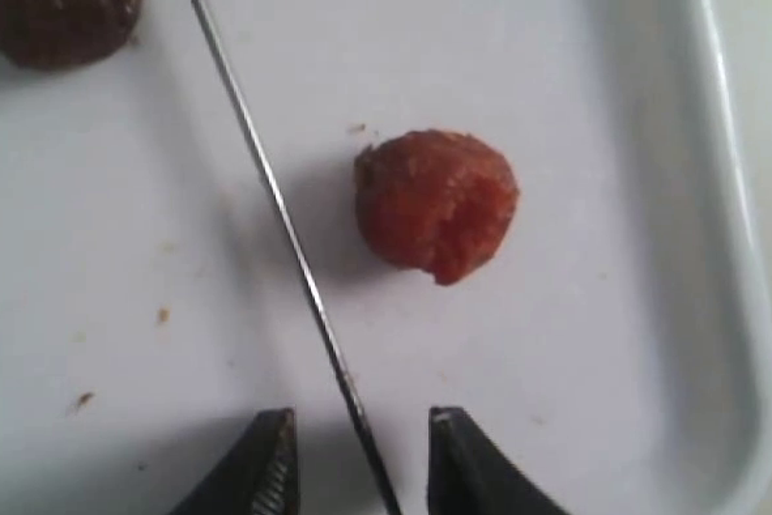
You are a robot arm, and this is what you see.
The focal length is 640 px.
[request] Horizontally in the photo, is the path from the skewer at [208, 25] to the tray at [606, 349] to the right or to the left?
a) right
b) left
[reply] a
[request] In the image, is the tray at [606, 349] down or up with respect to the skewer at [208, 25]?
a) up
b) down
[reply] b
